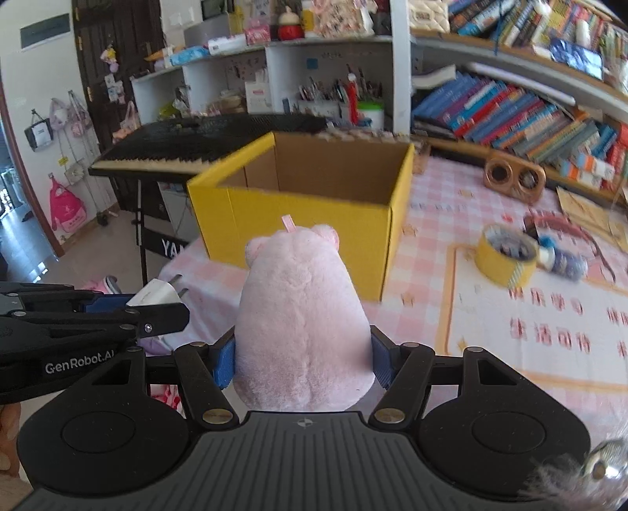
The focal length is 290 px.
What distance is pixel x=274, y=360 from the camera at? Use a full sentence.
The camera is separated from pixel x=274, y=360 by 11 cm.
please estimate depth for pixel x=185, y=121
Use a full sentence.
The camera sees pixel x=185, y=121 at a depth of 94 cm.
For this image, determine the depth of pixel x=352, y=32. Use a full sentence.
The camera sees pixel x=352, y=32 at a depth of 54 cm.
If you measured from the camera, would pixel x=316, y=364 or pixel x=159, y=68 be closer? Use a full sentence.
Of pixel x=159, y=68 and pixel x=316, y=364, the one nearer the lens is pixel x=316, y=364.
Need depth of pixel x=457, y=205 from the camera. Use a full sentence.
The camera is separated from pixel x=457, y=205 by 47 cm.
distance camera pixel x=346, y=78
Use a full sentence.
Measured from the camera, pixel x=346, y=78 is 87 cm away.
